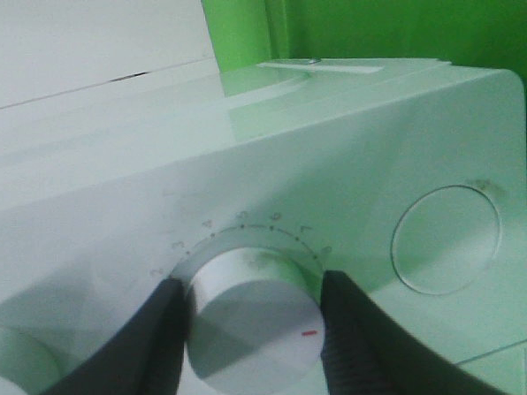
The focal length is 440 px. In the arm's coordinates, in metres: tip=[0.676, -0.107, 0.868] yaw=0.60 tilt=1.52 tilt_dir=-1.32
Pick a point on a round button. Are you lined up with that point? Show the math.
Round button: pixel (446, 239)
Where the gripper would land, going straight down: (245, 310)
Error right in the picture ≈ -0.009 m (measured in the arm's xy plane; from this camera angle, the point appears right of the landing spot)
Error up in the picture ≈ -0.007 m (measured in the arm's xy plane; from this camera angle, the point appears above the landing spot)
Picture right, in the arm's axes = (cos(yaw), sin(yaw)) = (cos(0.60), sin(0.60)) = (0.825, 0.565)
Picture up, in the arm's axes = (-sin(yaw), cos(yaw)) = (-0.565, 0.825)
Move = error right × picture right + error up × picture up = -0.009 × (0.825, 0.565) + (-0.007) × (-0.565, 0.825) = (-0.003, -0.011) m
New position = tip + move = (0.676, -0.107) + (-0.003, -0.011) = (0.673, -0.118) m
Length of the move = √((-0.003)² + (-0.011)²) = 0.011 m
Lined up (within 0.02 m)? 0.011 < 0.02, so yes
